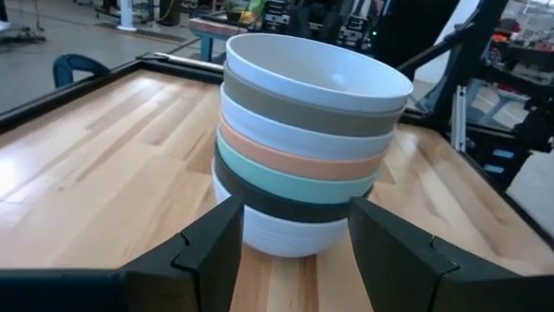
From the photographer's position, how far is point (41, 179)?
332 mm

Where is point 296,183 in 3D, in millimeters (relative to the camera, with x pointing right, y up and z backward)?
(13, -18, -203)

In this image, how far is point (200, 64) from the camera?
31.50 inches

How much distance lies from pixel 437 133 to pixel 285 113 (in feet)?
2.185

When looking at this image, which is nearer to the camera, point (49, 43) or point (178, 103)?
point (178, 103)

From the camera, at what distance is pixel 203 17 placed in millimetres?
1795

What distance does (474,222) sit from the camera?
16.62 inches

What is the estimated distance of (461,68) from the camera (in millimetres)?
688

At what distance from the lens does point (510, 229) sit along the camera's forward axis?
0.422 m

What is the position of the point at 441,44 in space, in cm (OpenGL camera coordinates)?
(36.0, 24.4, -67.1)

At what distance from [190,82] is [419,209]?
0.555 meters

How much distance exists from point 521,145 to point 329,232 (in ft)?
2.566

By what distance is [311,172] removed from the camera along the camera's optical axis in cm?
20.0

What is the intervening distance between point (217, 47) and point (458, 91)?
67.74 inches

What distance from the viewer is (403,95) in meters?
0.199

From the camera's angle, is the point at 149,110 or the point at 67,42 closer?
the point at 149,110

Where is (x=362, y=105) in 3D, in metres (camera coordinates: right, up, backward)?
(0.051, 0.030, -0.183)

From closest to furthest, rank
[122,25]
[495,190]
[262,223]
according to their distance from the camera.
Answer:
[262,223] → [495,190] → [122,25]

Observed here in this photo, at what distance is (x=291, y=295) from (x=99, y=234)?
7.29 inches

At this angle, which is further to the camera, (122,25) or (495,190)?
(122,25)

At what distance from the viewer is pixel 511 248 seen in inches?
15.10

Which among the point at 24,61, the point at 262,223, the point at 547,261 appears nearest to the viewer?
the point at 262,223

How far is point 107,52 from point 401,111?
4277 mm
